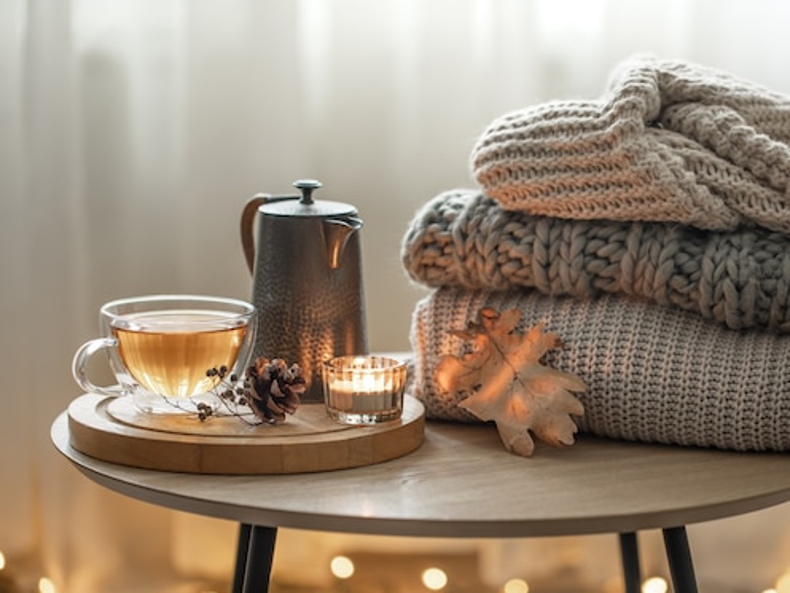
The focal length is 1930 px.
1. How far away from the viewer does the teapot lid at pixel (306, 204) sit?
138.4 cm
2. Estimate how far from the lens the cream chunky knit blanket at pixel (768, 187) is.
133.0 cm
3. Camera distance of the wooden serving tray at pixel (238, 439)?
126.9 cm
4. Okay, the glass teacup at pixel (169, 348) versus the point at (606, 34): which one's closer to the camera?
the glass teacup at pixel (169, 348)
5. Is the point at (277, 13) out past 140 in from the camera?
nope
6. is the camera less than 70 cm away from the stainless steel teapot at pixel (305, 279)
nope
